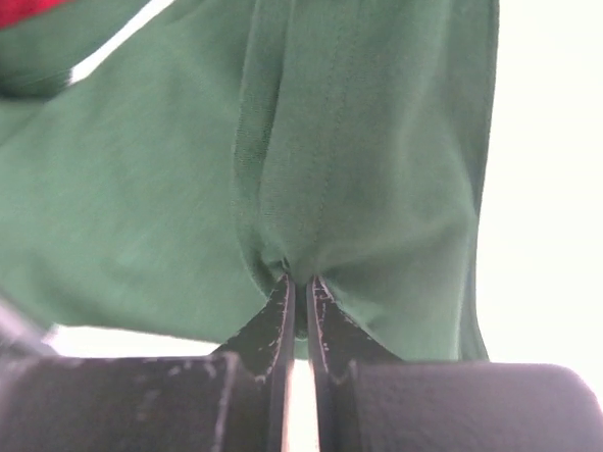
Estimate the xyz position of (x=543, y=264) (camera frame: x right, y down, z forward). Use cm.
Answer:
(11.2, 1.8, 18.1)

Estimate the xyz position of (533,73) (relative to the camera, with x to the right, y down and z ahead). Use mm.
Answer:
(96, -63, 165)

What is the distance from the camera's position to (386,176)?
158 mm

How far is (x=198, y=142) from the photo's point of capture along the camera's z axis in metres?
0.180

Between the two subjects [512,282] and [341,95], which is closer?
[341,95]

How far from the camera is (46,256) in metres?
0.195

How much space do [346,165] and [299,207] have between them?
0.025m

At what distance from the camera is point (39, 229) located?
192 millimetres

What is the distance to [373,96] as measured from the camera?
0.152m

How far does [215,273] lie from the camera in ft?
0.630

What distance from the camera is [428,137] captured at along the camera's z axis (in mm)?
163

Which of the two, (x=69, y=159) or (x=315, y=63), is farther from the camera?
(x=69, y=159)

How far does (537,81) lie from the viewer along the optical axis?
6.52 inches

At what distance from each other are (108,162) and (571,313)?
8.95 inches

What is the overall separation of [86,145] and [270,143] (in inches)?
3.60

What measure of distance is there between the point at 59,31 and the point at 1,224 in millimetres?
94

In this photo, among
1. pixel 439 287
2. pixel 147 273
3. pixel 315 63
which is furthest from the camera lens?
pixel 147 273

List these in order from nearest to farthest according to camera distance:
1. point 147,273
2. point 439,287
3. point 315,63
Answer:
point 315,63 < point 439,287 < point 147,273

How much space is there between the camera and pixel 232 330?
0.197 m

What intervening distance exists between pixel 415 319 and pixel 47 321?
0.176m

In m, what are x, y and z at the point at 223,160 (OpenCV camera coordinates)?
(-0.035, -0.029, 0.180)

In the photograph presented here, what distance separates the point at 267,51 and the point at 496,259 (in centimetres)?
13.4

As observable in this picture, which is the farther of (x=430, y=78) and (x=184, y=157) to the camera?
(x=184, y=157)
